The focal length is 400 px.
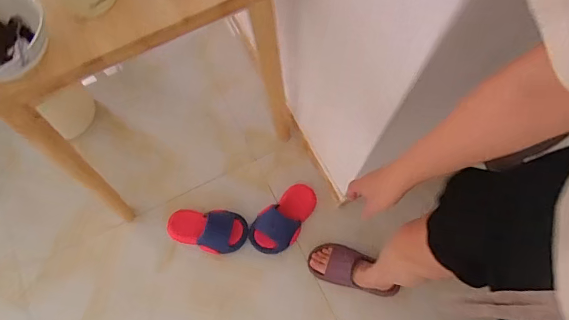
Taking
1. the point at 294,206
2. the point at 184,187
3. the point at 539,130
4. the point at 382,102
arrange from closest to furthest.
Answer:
1. the point at 539,130
2. the point at 382,102
3. the point at 294,206
4. the point at 184,187

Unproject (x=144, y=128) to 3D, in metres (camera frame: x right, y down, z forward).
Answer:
(-0.466, -0.104, 1.307)

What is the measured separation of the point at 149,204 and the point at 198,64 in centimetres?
47.5

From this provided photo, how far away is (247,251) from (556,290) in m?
0.93

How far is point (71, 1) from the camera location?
0.57m

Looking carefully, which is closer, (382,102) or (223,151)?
(382,102)

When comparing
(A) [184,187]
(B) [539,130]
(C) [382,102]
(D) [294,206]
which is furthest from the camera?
(A) [184,187]

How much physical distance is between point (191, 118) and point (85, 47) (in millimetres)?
735

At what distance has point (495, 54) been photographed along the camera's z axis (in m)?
0.69

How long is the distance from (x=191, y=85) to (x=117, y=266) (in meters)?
0.61

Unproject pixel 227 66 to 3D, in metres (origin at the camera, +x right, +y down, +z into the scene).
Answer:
(-0.185, -0.301, 1.268)

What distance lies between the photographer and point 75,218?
1.20m

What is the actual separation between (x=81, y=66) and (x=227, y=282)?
2.897 ft

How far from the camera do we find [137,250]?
1.24m

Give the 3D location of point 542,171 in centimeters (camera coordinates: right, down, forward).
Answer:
(37.7, 1.6, 60.8)

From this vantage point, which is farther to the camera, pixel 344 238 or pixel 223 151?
pixel 223 151

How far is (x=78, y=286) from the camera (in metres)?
1.15

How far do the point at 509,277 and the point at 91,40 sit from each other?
2.379 ft

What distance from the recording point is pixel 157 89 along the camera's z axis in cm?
128.5

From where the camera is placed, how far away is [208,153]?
4.379 ft

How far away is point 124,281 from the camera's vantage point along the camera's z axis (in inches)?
47.25

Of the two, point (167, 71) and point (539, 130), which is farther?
point (167, 71)

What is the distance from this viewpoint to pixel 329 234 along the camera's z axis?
121.5 cm
